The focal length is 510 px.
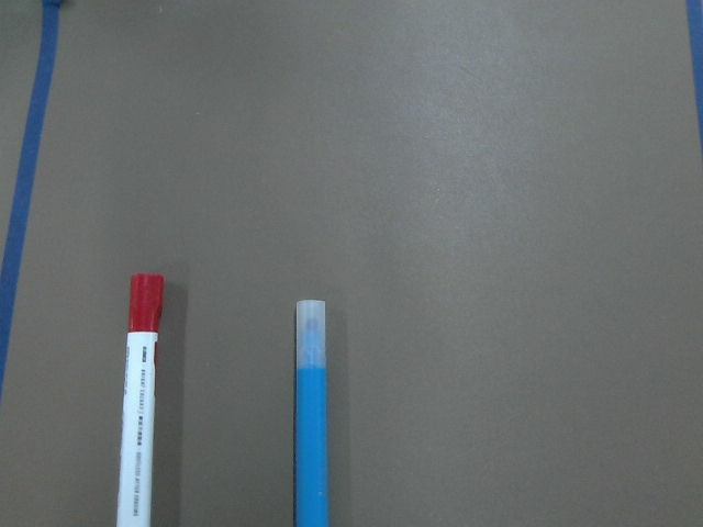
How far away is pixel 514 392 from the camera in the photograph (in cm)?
27.1

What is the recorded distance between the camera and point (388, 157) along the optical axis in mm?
298

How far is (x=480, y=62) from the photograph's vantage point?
31.1 cm

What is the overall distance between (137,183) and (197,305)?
80 millimetres

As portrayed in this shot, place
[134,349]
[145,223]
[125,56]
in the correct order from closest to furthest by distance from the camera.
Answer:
[134,349] < [145,223] < [125,56]

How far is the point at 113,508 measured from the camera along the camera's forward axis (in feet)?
0.844

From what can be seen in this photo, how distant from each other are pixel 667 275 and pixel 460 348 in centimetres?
12.6

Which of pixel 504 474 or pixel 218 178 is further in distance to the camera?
pixel 218 178

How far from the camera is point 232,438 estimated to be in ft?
0.869

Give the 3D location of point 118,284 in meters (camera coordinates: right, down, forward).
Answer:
(-0.130, 0.013, 0.281)

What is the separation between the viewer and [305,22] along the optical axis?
0.316 metres

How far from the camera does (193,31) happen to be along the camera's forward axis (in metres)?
0.313

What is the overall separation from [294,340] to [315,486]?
74mm

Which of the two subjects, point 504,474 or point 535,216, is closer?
point 504,474

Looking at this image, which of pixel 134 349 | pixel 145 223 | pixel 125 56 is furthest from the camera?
pixel 125 56

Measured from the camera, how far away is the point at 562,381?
273 mm

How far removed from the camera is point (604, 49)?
0.314 m

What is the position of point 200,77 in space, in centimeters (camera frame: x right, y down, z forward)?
(-9.2, -11.2, 30.7)

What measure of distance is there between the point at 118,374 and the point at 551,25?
329 mm

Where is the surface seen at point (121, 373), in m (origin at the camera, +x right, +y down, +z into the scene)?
(-0.123, 0.060, 0.271)

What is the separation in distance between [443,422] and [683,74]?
0.848ft

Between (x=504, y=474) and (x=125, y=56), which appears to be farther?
(x=125, y=56)

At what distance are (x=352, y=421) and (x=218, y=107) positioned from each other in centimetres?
19.7
